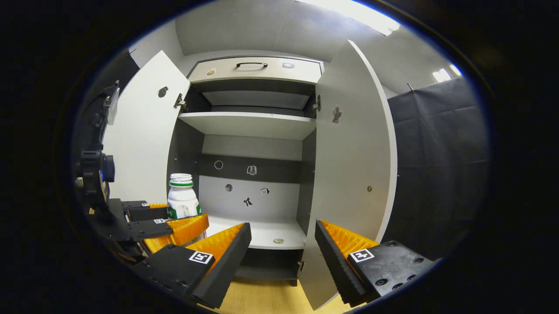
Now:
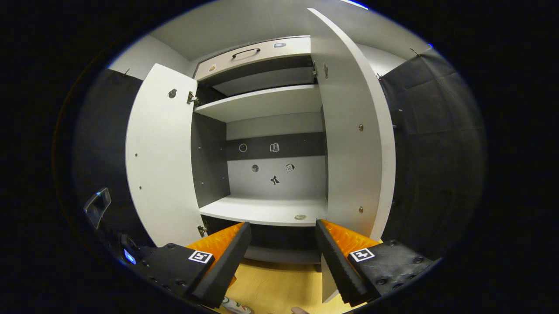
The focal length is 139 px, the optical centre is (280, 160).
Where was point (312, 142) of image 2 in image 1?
[290, 170]
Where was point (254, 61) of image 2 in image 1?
[257, 77]
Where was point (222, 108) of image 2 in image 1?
[209, 120]
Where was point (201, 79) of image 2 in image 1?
[195, 82]
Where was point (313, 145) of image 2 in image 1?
[290, 173]
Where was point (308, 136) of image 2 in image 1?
[287, 163]
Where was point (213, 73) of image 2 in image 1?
[211, 78]
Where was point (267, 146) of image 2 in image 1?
[244, 167]
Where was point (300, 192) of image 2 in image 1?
[273, 216]
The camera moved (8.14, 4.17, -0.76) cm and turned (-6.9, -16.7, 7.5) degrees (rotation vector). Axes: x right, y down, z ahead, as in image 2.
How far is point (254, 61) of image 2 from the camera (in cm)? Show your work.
Same point in image 1: (257, 77)
Lens distortion: too large to triangulate
Depth ≈ 36.3 cm
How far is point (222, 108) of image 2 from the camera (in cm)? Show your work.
Same point in image 1: (209, 120)
Lens distortion: too large to triangulate
Depth ≈ 47.0 cm
